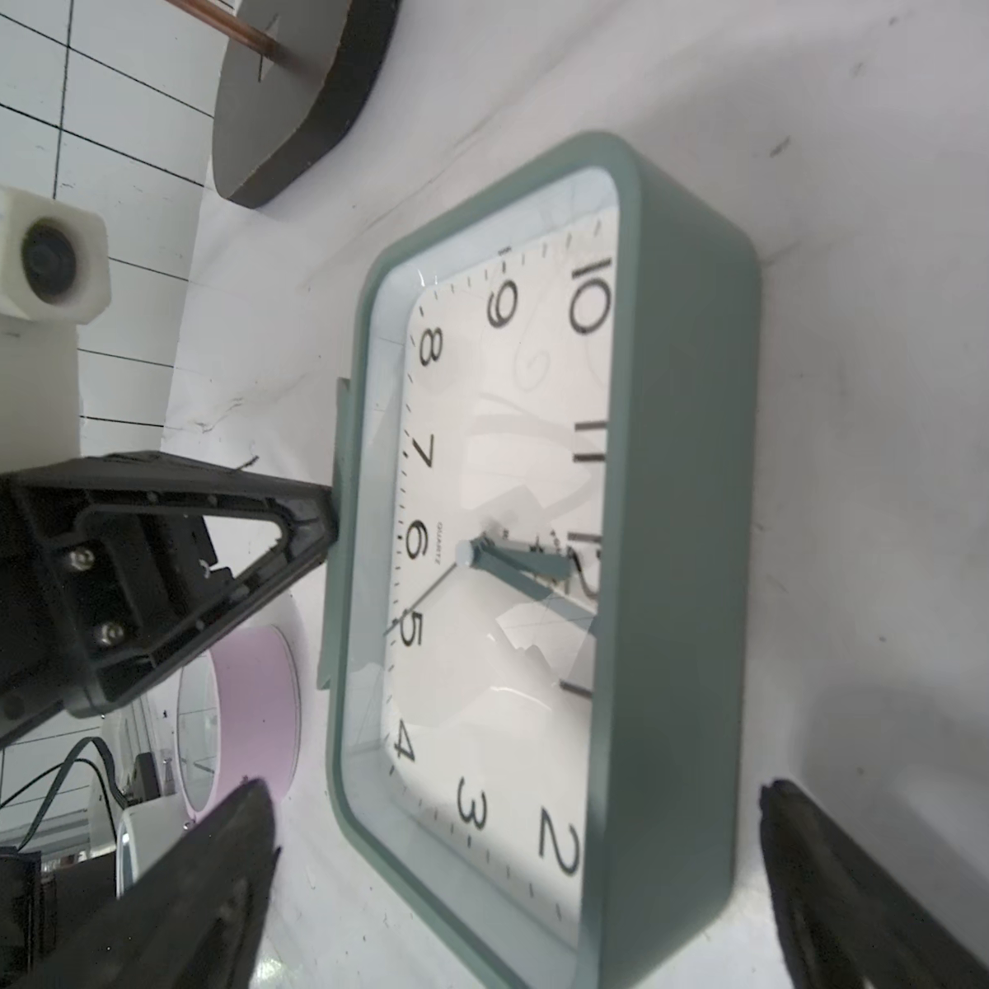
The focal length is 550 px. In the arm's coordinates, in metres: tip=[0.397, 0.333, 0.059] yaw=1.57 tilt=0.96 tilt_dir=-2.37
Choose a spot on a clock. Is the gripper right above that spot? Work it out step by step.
Clock: pixel (535, 595)
Spot straight below the gripper: (568, 792)
Error right in the image ~ -0.007 m
Error up in the image ~ 0.034 m
Image right, in the arm's axes = (cos(yaw), sin(yaw)) = (cos(1.57), sin(1.57)) = (0.001, 1.000)
Image up, in the arm's axes = (-sin(yaw), cos(yaw)) = (-1.000, 0.001)
Move = error right * image right + error up * image up = -0.007 * (0.001, 1.000) + 0.034 * (-1.000, 0.001) = (-0.034, -0.007) m
Goal = tip + move = (0.397, 0.333) + (-0.034, -0.007) = (0.363, 0.326) m
Length of the move = sqrt((-0.034)**2 + (-0.007)**2) = 0.035 m
Lined up (within 0.02 m)? 0.035 >= 0.02, so no
